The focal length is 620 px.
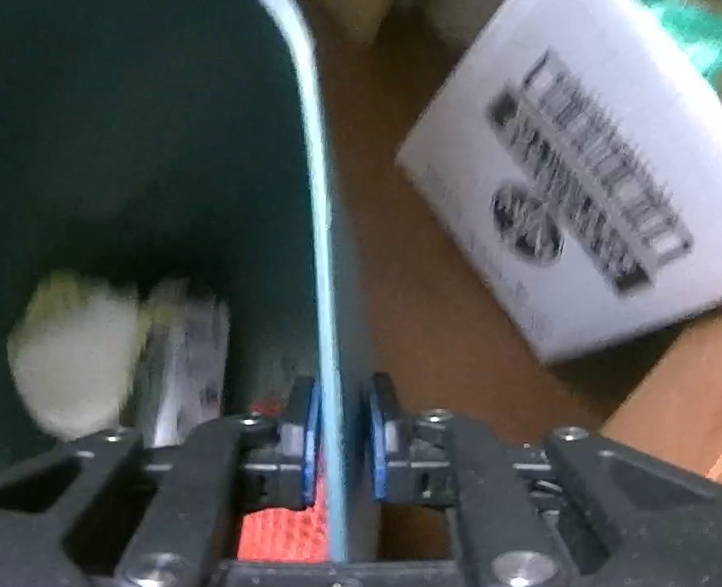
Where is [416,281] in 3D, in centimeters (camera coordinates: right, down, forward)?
(4.2, -0.9, 46.7)

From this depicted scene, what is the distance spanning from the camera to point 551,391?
472 millimetres

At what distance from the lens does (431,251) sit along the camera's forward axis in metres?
0.476

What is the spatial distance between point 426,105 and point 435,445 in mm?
451

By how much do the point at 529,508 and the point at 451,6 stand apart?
1.630 ft

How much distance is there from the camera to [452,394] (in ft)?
1.476

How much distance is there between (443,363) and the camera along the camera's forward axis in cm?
45.4

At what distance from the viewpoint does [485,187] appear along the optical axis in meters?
0.405

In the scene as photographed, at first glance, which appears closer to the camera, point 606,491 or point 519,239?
point 606,491

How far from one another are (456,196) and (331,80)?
0.155 metres

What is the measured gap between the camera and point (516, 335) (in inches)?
18.75

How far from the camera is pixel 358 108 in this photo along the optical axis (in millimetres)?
493

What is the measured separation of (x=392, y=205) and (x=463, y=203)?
0.221 feet

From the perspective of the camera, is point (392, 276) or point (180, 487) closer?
point (180, 487)

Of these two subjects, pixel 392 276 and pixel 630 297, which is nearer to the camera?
pixel 630 297

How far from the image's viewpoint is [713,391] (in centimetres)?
25.0

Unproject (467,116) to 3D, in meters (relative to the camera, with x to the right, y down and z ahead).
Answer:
(0.069, -0.113, 0.379)
